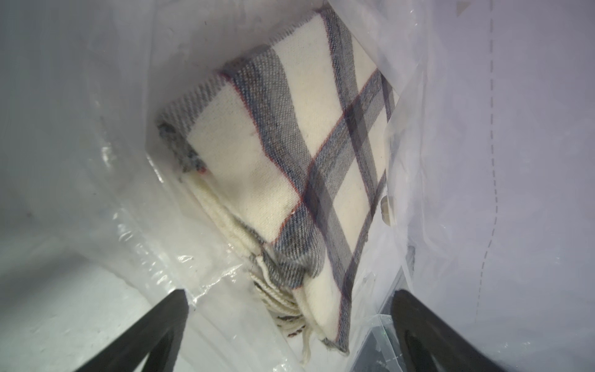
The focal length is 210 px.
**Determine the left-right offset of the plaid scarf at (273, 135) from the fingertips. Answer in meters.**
left 0.013 m

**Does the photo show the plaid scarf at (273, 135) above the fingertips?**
yes

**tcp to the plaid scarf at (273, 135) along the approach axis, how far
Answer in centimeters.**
6.8 cm

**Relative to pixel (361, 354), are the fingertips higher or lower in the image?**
higher

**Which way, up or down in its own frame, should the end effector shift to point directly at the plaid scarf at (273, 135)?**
up

